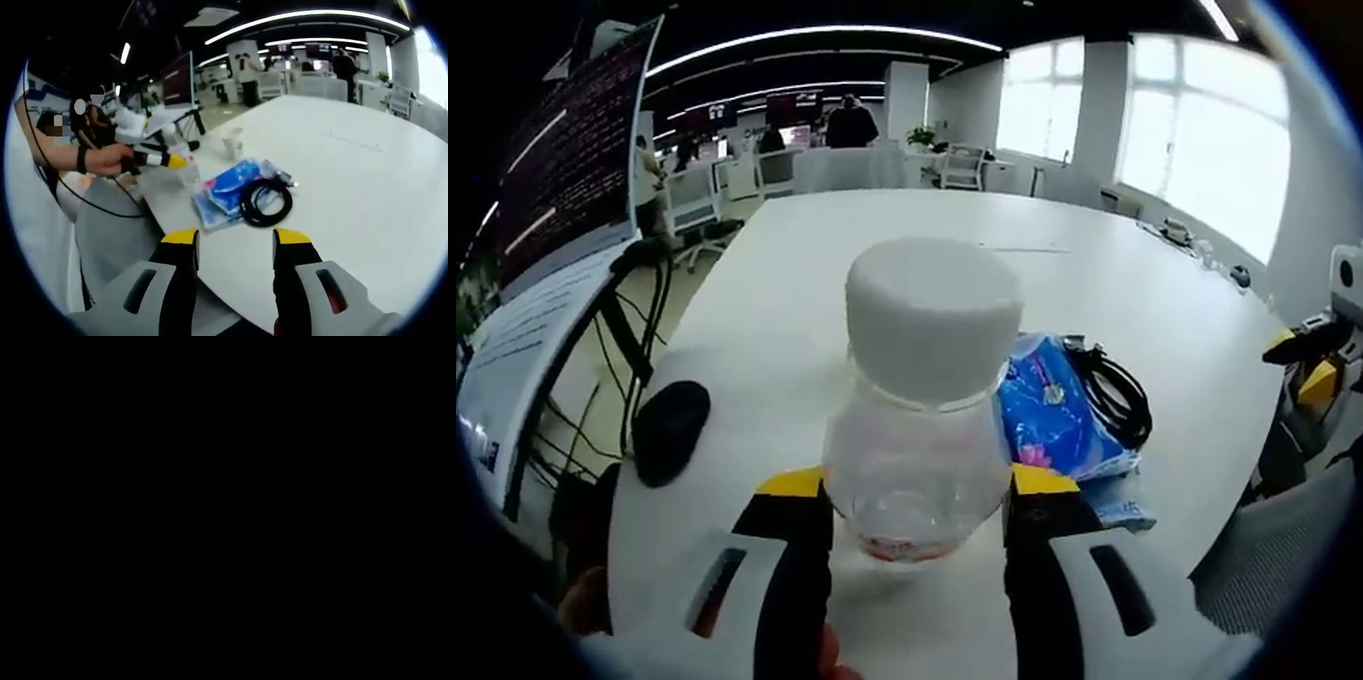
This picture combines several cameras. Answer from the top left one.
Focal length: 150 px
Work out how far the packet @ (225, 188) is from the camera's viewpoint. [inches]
12.1 in
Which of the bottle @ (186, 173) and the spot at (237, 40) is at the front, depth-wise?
the bottle @ (186, 173)
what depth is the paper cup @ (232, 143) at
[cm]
40.8 cm
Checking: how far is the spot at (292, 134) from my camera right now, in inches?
19.7 in
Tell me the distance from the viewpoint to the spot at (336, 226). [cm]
20.2 cm
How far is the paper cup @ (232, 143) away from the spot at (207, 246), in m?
0.272 m
